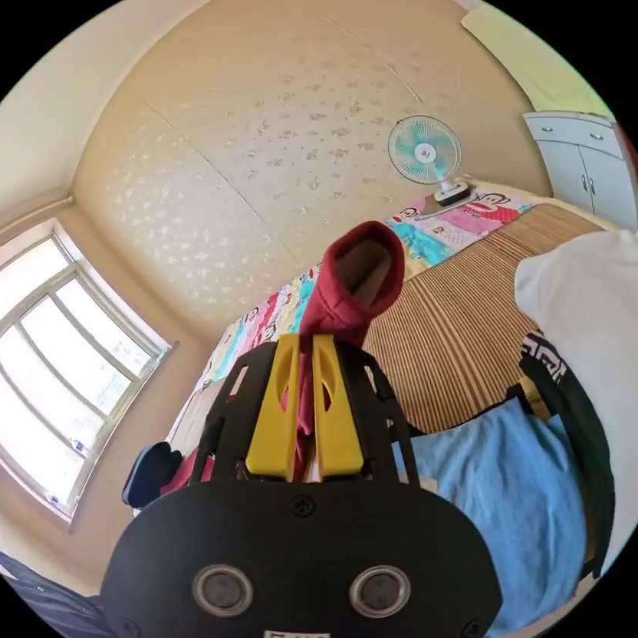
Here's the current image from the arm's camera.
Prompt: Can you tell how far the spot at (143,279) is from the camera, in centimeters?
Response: 193.5 centimeters

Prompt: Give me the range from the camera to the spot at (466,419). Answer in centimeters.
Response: 36.4 centimeters

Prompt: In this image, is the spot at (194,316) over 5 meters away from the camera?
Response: no

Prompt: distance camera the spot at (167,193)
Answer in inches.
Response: 56.5 inches

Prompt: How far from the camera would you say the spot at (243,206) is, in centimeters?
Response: 152.4 centimeters

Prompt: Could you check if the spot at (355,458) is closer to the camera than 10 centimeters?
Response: yes

